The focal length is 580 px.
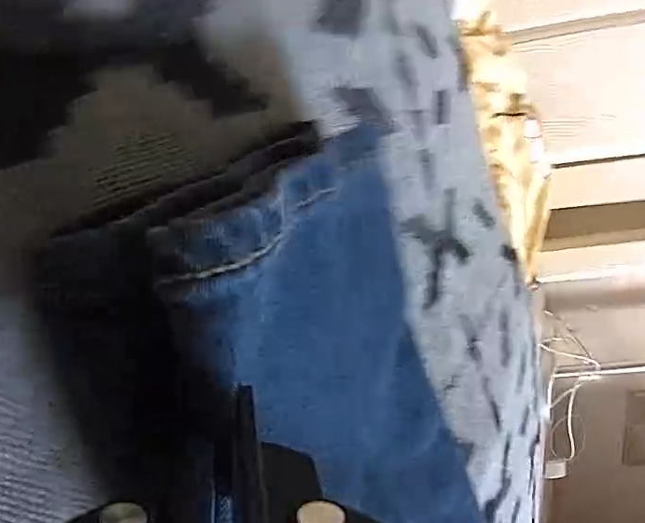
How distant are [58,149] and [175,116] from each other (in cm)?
4.5

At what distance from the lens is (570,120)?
2.962 ft

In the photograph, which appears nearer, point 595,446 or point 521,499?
point 521,499

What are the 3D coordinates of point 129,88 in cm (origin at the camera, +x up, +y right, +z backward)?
(4.9, -5.3, -15.1)

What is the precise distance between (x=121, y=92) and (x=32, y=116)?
1.24 inches

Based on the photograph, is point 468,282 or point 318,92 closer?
point 318,92

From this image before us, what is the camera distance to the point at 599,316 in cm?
101.4

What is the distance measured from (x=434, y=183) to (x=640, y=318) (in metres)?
0.824

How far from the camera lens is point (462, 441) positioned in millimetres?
334

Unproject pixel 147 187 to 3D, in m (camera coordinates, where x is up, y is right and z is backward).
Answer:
(0.020, -0.048, -0.154)

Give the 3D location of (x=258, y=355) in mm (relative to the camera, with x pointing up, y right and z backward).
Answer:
(-26, -18, -159)

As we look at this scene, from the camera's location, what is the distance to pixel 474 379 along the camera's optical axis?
14.91 inches

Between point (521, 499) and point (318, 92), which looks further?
point (521, 499)

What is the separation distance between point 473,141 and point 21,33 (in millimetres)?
439

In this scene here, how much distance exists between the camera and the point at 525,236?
2.549 feet

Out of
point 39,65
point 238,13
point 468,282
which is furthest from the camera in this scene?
point 468,282

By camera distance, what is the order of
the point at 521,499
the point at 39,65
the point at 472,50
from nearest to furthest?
the point at 39,65
the point at 521,499
the point at 472,50

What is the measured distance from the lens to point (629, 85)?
0.844 meters

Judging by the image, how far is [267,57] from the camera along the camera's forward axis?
0.211 m

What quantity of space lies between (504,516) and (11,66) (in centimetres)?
46.4

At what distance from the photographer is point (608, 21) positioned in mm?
829

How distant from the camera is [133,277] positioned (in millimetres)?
139

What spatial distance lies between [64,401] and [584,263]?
975 mm
